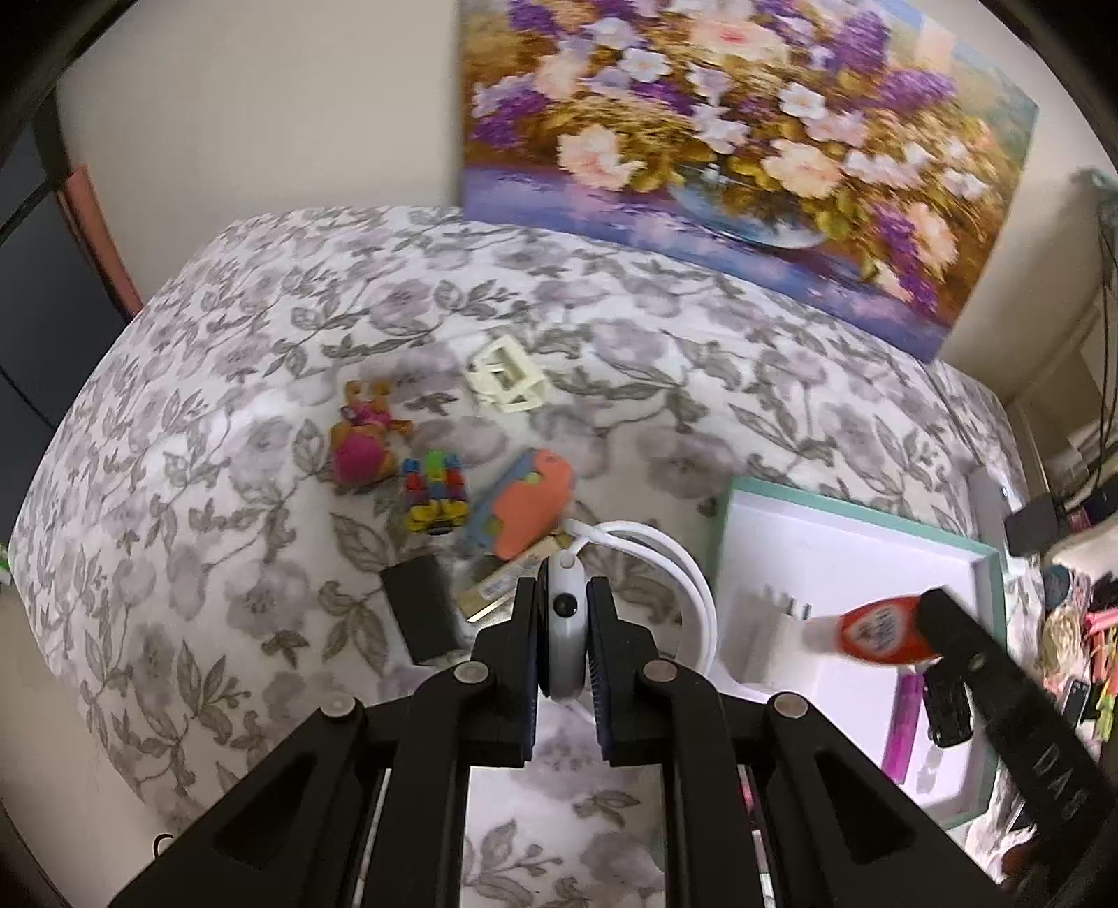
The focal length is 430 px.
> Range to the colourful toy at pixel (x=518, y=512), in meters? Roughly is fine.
0.24 meters
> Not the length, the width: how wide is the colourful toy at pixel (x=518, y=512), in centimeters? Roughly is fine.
4 centimeters
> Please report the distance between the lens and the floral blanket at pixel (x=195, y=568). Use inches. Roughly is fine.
9 inches
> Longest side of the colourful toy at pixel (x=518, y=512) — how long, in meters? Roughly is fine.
0.07 meters
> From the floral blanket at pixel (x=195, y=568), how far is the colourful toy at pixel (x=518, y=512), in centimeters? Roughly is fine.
25 centimeters
